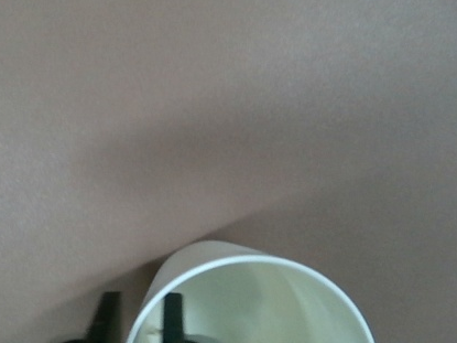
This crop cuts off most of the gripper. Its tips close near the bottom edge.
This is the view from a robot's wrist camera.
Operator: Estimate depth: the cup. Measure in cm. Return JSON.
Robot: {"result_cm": 19.4}
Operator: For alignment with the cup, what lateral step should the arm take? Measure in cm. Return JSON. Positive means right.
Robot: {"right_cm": 4.8}
